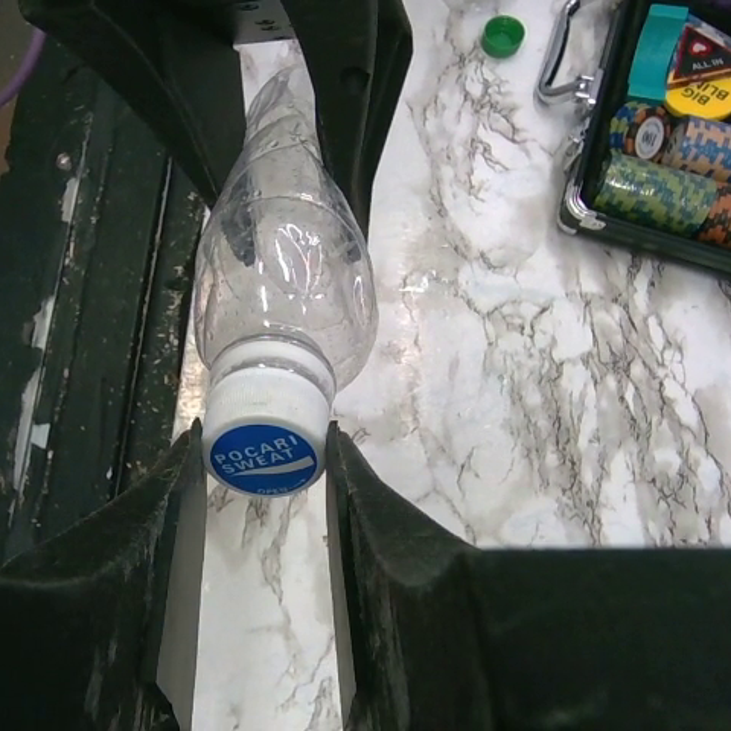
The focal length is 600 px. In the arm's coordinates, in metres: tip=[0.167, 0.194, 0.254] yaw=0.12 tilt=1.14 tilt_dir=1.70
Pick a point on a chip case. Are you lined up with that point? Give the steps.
Chip case: at (574, 210)
Spot straight below the gripper: (269, 447)
Gap right in the picture ~ 0.186 m
Gap up in the picture ~ 0.179 m
Picture right, in the arm's axes = (cos(yaw), sin(yaw)) = (cos(0.12), sin(0.12)) = (0.993, 0.120)
Picture up, in the arm's axes = (-sin(yaw), cos(yaw)) = (-0.120, 0.993)
Move = gap right * picture right + gap up * picture up = 0.186 * (0.993, 0.120) + 0.179 * (-0.120, 0.993) = (0.163, 0.200) m
New position = tip + move = (0.167, 0.194) + (0.163, 0.200) = (0.330, 0.394) m
Distance to move = sqrt(0.163**2 + 0.200**2) = 0.258 m
Lined up (within 0.02 m)? 0.258 >= 0.02, so no
